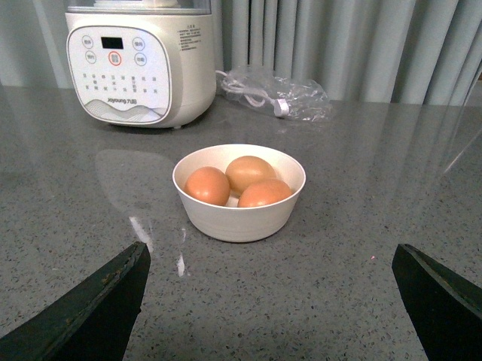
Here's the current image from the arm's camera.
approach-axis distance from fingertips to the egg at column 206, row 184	15.3 cm.
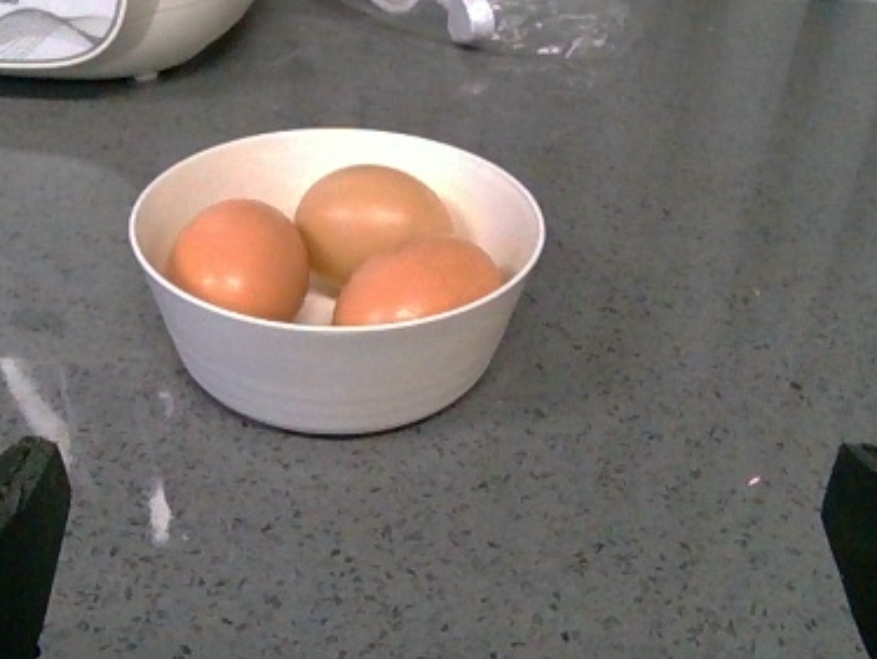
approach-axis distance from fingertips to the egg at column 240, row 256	15.4 cm.
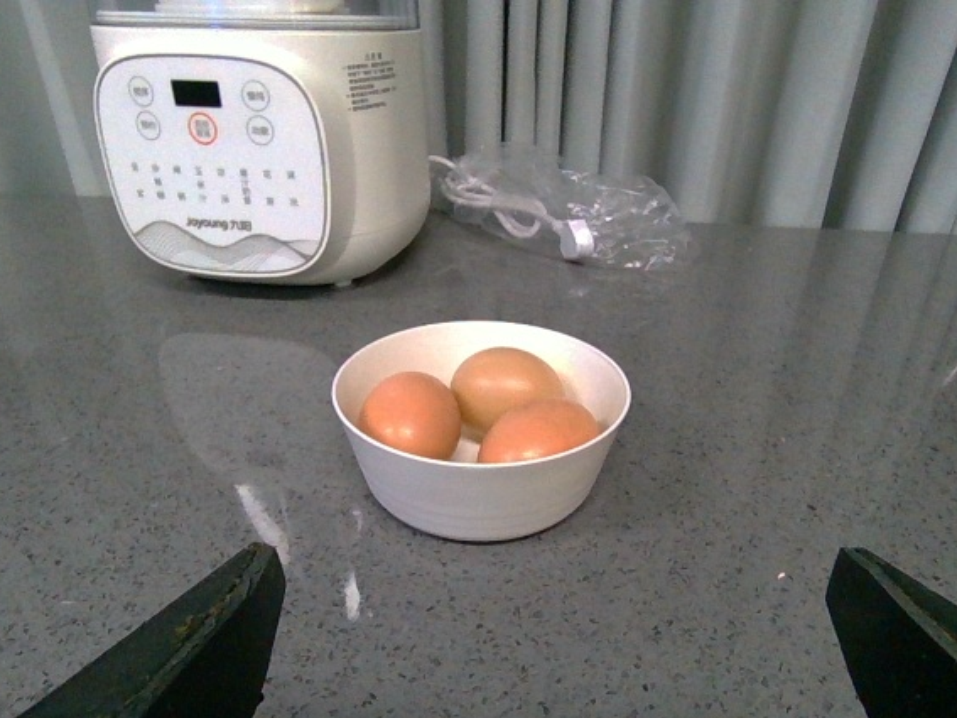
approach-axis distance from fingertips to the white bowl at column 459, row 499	11.2 cm.
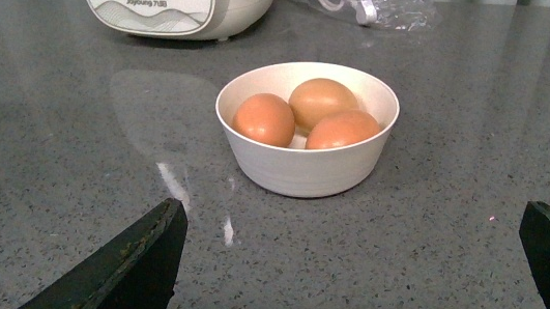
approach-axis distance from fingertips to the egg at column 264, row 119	15.3 cm.
